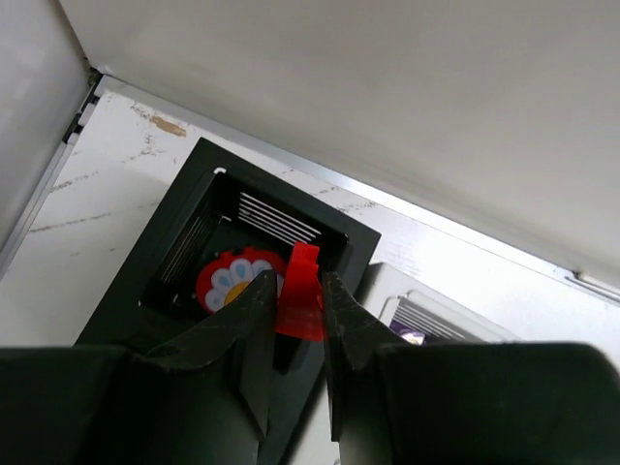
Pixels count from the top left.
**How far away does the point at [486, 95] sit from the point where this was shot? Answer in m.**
~0.209 m

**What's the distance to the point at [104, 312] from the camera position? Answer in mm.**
~168 mm

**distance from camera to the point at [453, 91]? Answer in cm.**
~21.6 cm

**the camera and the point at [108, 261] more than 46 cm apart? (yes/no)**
No

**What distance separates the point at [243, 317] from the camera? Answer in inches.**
~3.8 in

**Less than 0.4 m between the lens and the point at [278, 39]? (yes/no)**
Yes

